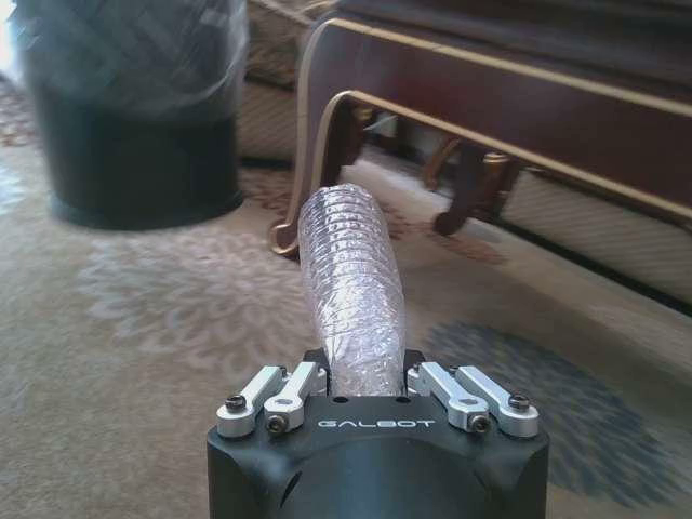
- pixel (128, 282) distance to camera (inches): 22.2
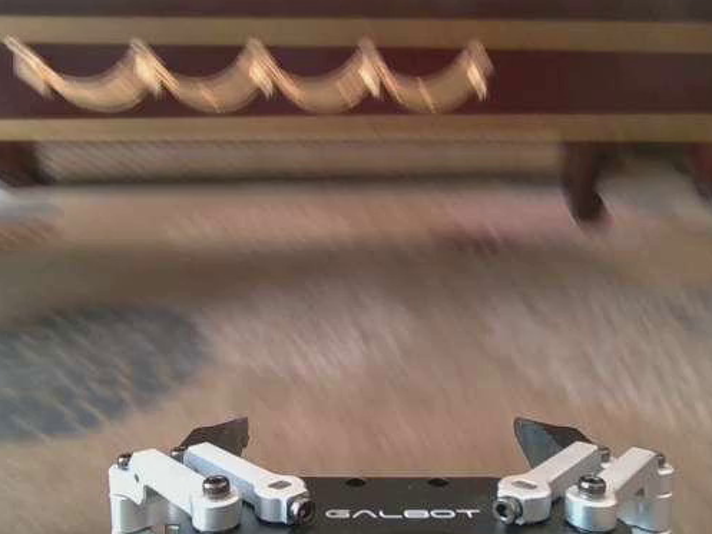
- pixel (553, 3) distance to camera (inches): 23.2
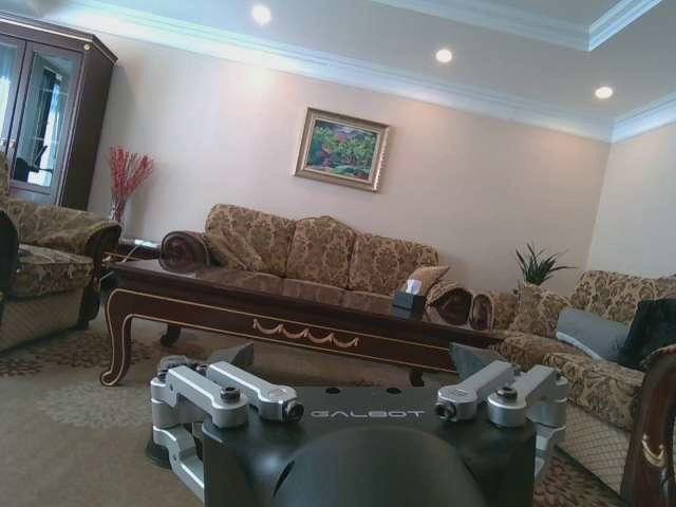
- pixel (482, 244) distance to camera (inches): 156.1
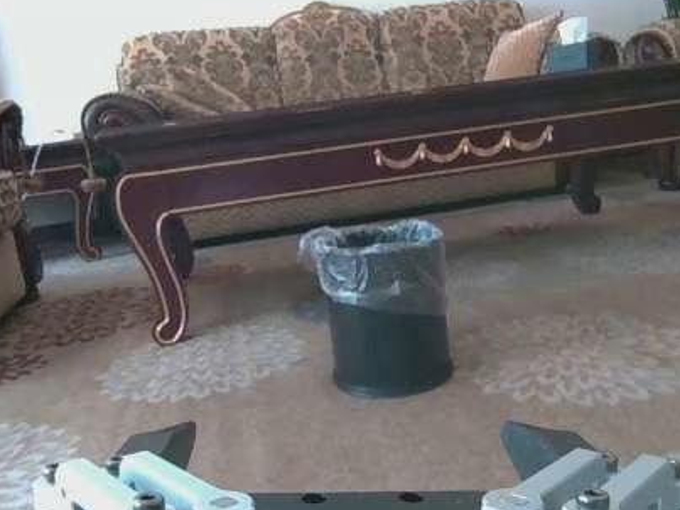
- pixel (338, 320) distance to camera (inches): 45.7
